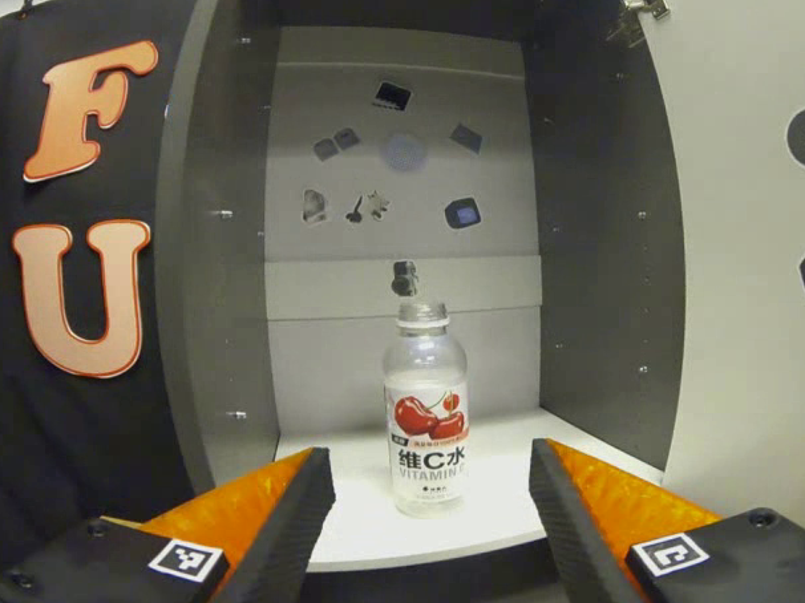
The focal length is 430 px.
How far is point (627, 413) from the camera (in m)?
0.38
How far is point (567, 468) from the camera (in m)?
0.12
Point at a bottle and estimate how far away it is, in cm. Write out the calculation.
Location: (424, 368)
Edges: (387, 409), (468, 405)
Apparent size = √((468 − 387)² + (409 − 405)²) = 81 px
Physical size ≈ 6.0 cm
Depth = focal length × physical size / apparent size = 430 × 6.0 / 81 = 31.9 cm
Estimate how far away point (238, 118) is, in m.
0.32
